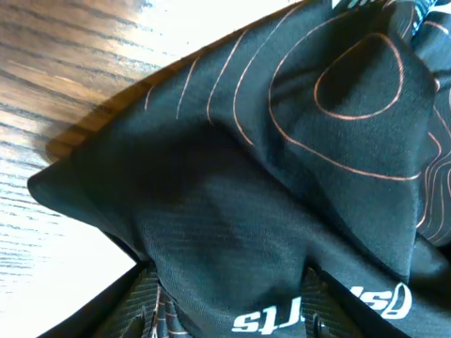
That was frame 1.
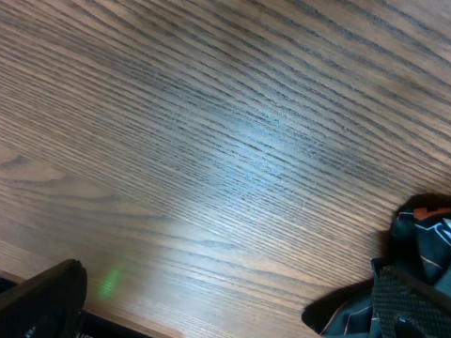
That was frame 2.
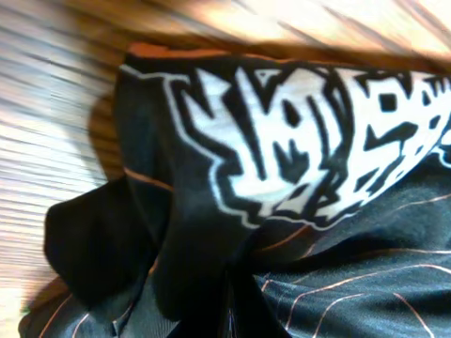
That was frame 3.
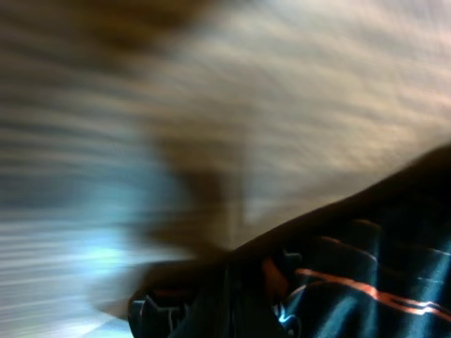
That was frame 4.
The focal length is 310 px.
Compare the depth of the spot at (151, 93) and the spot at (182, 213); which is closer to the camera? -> the spot at (151, 93)
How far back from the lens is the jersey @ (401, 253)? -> 9 centimeters
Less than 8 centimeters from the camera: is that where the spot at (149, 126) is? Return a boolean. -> true
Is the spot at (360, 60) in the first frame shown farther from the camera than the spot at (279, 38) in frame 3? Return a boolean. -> true
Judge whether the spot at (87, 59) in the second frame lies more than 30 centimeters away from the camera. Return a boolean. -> false
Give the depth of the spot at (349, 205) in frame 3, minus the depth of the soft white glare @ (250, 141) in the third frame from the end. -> -6 centimeters
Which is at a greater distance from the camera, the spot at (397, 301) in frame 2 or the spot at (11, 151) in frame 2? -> the spot at (11, 151) in frame 2
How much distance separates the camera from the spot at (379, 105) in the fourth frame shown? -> 6 centimeters
